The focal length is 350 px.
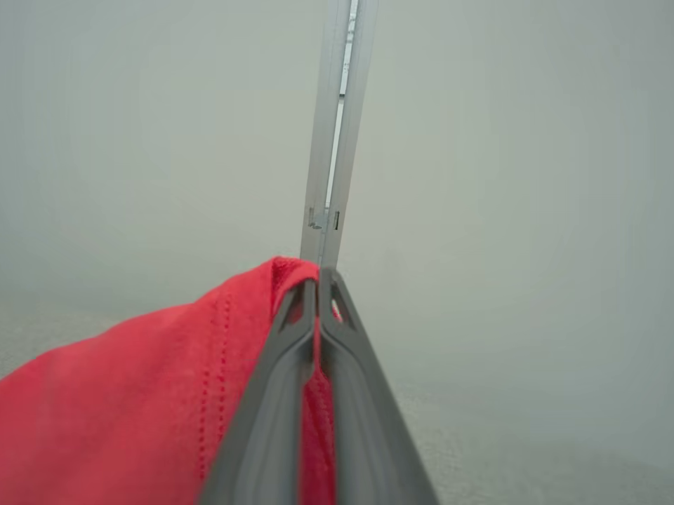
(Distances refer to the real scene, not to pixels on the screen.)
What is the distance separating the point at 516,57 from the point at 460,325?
422 millimetres

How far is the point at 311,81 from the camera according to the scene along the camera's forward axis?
1.710 feet

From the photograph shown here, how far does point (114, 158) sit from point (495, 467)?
2.437 ft

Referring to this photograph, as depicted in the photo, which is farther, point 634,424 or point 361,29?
point 634,424

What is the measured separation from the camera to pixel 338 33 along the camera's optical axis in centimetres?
48.5

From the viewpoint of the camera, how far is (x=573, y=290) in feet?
1.814

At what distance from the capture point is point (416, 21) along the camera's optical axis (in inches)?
18.54

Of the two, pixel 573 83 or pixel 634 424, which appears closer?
pixel 573 83

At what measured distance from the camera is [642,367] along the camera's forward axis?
1.891 ft

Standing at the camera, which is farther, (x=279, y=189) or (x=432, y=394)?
(x=432, y=394)

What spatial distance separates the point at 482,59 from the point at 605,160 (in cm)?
21.3

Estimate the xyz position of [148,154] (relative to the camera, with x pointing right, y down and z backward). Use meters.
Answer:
(-0.345, -0.180, -0.604)

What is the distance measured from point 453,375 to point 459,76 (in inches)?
20.20

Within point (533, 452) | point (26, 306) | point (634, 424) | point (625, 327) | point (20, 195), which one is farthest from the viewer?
point (20, 195)

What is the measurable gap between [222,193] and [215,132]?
0.112 meters

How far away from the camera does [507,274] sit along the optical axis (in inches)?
22.67

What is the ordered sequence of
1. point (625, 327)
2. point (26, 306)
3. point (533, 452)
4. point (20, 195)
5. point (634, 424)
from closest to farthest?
point (533, 452) < point (26, 306) < point (625, 327) < point (634, 424) < point (20, 195)

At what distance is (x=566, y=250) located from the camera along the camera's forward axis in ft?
1.739

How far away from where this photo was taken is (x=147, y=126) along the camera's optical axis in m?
0.586

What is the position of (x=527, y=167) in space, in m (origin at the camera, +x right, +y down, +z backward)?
(0.265, -0.119, -0.504)

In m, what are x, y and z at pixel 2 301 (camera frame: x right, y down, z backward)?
(-0.493, 0.074, -0.457)

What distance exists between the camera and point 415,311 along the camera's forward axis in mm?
645

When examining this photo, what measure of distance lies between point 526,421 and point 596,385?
137 mm
